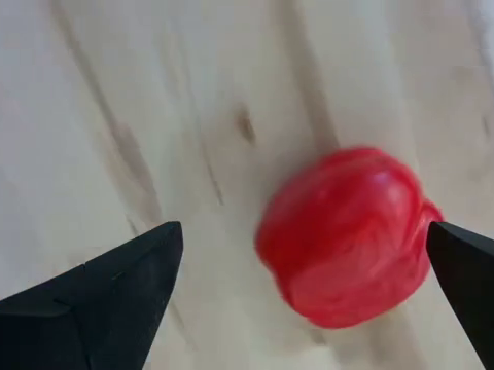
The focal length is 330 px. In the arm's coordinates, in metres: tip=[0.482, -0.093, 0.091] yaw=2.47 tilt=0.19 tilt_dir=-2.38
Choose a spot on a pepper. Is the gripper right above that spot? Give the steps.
Pepper: at (348, 235)
Going straight down, the gripper lands at: (297, 197)
Gap right in the picture ~ 0.022 m
Gap up in the picture ~ -0.013 m
Picture right, in the arm's axes = (cos(yaw), sin(yaw)) = (cos(2.47), sin(2.47)) = (-0.783, 0.622)
Picture up, in the arm's axes = (-sin(yaw), cos(yaw)) = (-0.622, -0.783)
Move = gap right * picture right + gap up * picture up = 0.022 * (-0.783, 0.622) + (-0.013) * (-0.622, -0.783) = (-0.009, 0.024) m
Goal = tip + move = (0.482, -0.093) + (-0.009, 0.024) = (0.473, -0.069) m
Length of the move = sqrt((-0.009)**2 + 0.024**2) = 0.026 m
Lined up (within 0.02 m)? 0.026 >= 0.02, so no
